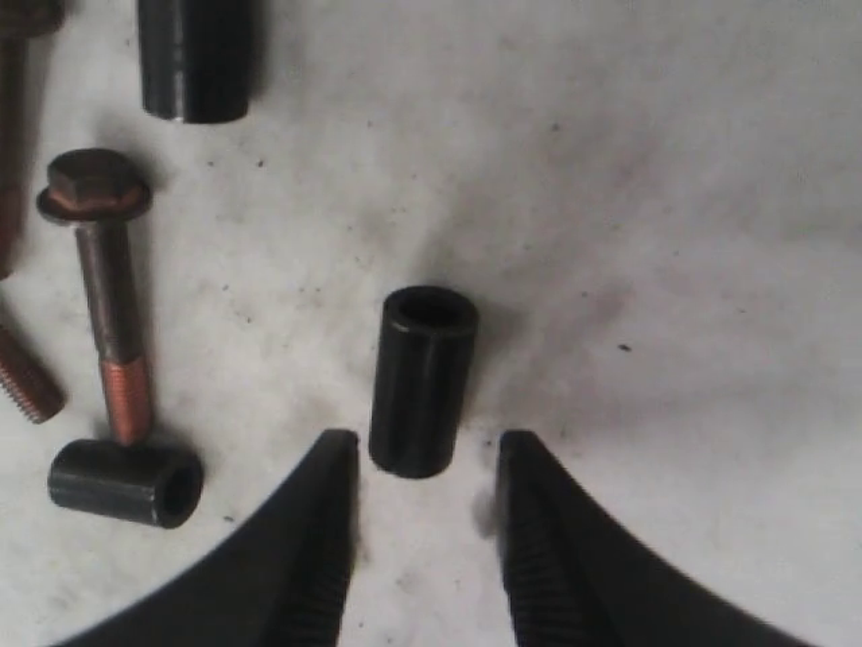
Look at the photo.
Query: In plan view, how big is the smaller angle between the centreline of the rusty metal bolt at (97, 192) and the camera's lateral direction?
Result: 76 deg.
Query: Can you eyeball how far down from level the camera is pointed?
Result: 58 deg.
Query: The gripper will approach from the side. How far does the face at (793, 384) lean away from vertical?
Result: 90 deg.
